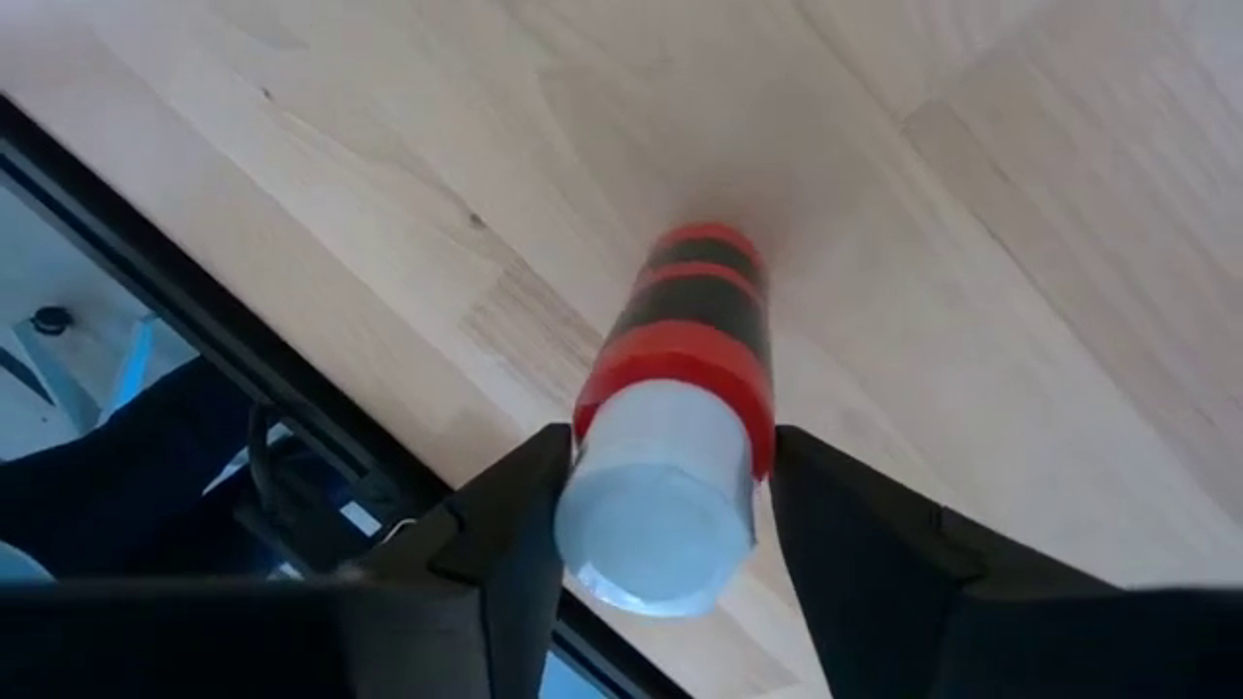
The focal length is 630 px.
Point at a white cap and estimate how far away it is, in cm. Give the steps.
Position in the image: (653, 507)
Endpoints: (623, 608), (707, 391)
Size in pixels = sqrt((707 - 623)**2 + (608 - 391)**2) = 233 px
True size ~ 3.4 cm
Depth = focal length * true size / size in pixels = 630 * 3.4 / 233 = 9.2 cm
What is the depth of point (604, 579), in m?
0.090
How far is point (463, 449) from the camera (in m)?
0.226
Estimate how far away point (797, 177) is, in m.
0.153
